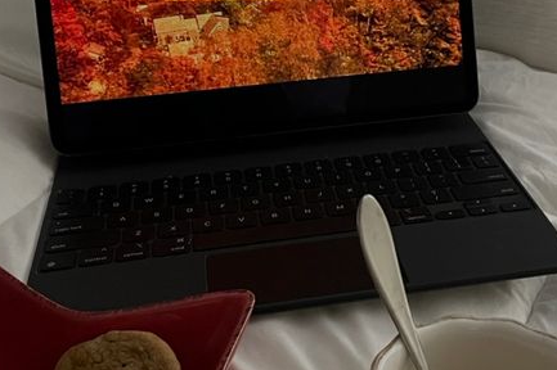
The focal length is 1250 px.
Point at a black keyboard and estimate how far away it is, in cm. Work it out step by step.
Position in the image: (273, 203)
Endpoints: (45, 230), (512, 176)
Span in pixels = sqrt((512 - 45)^2 + (230 - 176)^2) = 470 px
Actual span ≈ 26.3 cm
Depth = focal length * actual span / span in pixels = 1250 * 26.3 / 470 = 69.9 cm
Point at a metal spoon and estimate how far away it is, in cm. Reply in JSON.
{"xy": [396, 299], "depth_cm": 50.0}
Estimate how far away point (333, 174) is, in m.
0.724
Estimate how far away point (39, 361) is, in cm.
55.8
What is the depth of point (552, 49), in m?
0.856
